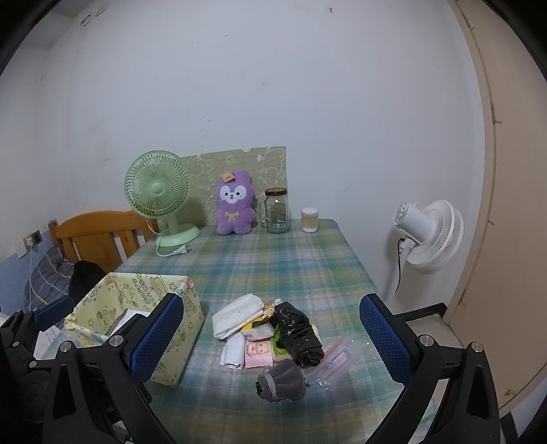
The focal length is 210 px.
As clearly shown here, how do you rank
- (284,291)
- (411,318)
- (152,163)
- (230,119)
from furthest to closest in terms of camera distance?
1. (411,318)
2. (230,119)
3. (152,163)
4. (284,291)

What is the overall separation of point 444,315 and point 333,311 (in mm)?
1254

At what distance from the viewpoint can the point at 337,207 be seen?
2.531 ft

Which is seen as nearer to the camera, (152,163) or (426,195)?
(152,163)

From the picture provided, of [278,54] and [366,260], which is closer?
[278,54]

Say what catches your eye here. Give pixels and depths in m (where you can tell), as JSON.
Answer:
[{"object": "white floor fan", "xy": [427, 235], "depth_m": 0.588}, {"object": "clear bag", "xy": [336, 360]}, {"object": "folded white cloth", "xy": [237, 312], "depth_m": 0.310}, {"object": "pink packet", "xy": [258, 353], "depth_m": 0.271}, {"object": "grey sock", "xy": [281, 379], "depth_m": 0.205}]

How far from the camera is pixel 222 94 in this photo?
0.61 metres

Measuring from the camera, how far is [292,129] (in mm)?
666

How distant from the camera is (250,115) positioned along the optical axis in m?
0.65

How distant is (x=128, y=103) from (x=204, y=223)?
637 millimetres

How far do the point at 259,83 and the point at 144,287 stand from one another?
71.0 centimetres

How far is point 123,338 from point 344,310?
1.174 feet

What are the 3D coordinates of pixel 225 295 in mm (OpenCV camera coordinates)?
(-96, 124, 416)

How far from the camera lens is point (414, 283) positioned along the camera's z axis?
3.034 feet

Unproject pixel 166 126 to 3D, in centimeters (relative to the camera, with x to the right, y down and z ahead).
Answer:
(-39.9, -41.4, 65.1)

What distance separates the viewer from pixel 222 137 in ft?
2.23

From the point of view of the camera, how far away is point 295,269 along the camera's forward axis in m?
0.49

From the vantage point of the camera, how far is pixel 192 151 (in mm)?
696
